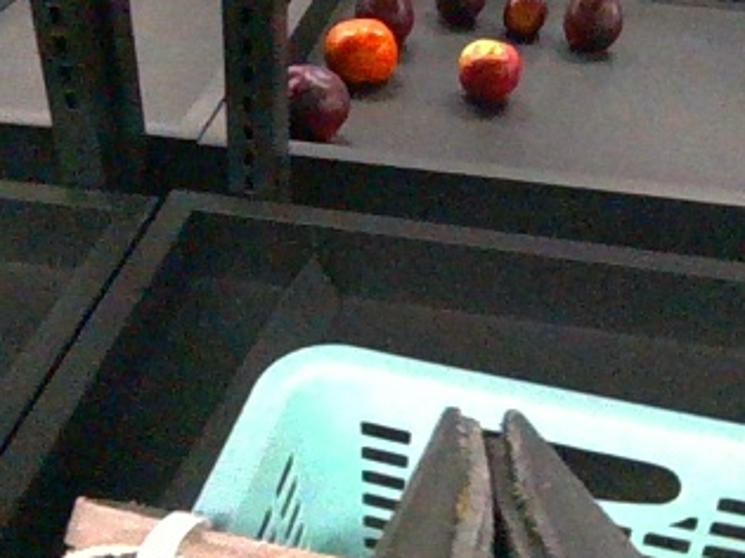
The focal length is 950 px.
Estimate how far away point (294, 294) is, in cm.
75.2
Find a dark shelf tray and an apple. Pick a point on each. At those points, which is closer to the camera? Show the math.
Dark shelf tray: pixel (214, 294), depth ≈ 79.3 cm
Apple: pixel (486, 65), depth ≈ 111.4 cm
Compare the depths: 79.3 < 111.4
Answer: dark shelf tray
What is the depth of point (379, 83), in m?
1.161
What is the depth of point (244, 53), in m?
0.733
